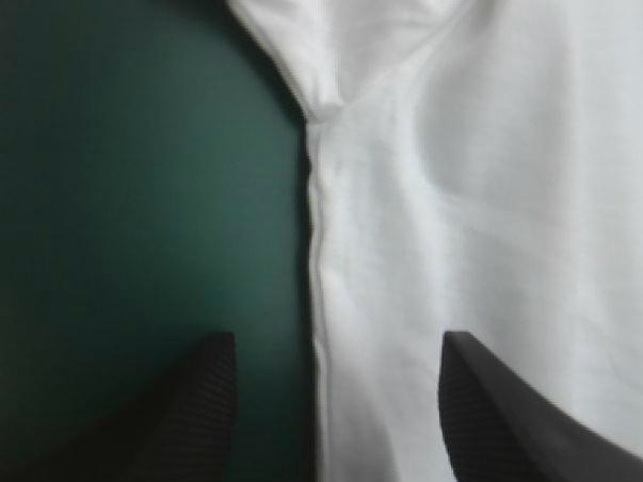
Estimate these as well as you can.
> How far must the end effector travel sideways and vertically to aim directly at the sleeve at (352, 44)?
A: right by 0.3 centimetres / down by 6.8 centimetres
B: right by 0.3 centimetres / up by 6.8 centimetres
B
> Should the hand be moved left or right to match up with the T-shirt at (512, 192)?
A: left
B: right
B
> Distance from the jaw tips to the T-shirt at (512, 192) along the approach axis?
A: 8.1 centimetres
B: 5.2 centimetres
B
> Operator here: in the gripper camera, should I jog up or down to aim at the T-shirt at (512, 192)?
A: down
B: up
B
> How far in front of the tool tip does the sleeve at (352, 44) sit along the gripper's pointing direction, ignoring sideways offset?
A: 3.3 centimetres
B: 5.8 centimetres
B
